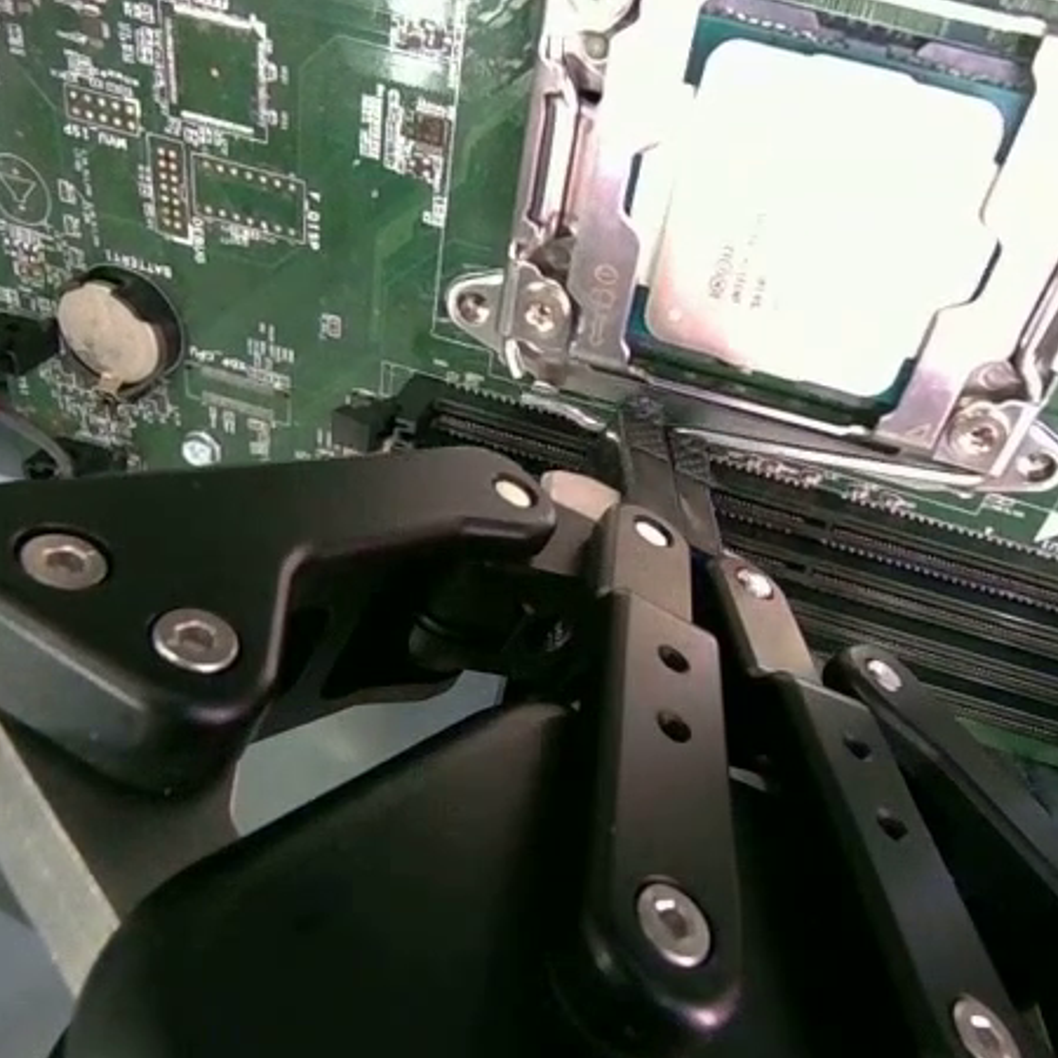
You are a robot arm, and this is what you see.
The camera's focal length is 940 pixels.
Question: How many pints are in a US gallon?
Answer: There are 8 pints in a US gallon.

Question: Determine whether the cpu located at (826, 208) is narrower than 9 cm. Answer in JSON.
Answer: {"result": true}

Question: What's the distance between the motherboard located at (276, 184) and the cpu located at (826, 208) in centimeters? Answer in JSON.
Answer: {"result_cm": 8.7}

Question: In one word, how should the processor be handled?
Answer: Carefully

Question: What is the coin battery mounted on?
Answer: The green circuit board.

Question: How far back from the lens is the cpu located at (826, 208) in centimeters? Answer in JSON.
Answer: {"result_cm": 12.5}

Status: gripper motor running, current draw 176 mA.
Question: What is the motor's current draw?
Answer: The gripper motor is drawing 176 mA.

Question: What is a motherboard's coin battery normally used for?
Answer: It keeps the clock and settings powered when the computer is off.

